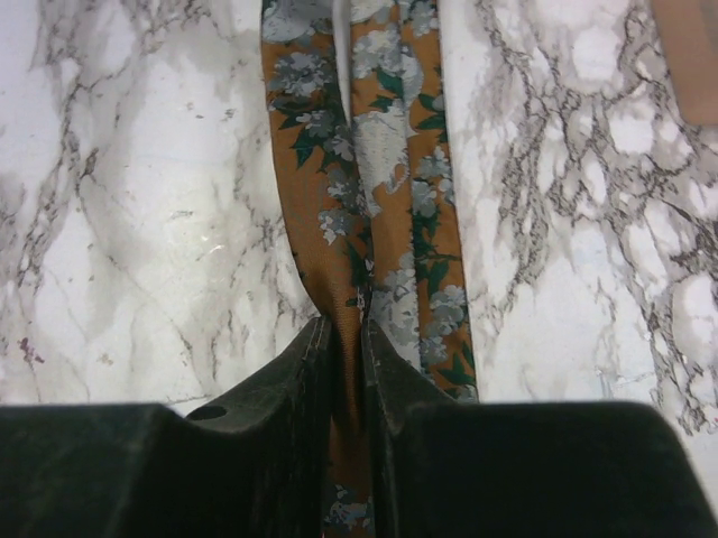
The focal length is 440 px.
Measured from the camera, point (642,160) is 20.5 centimetres away.
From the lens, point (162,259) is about 19.6 centimetres away.
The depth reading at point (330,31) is 19.9 centimetres.
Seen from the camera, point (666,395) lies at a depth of 18.3 centimetres.
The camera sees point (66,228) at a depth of 19.9 centimetres.
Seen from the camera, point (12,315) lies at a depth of 19.1 centimetres.
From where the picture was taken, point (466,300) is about 18.8 centimetres away.
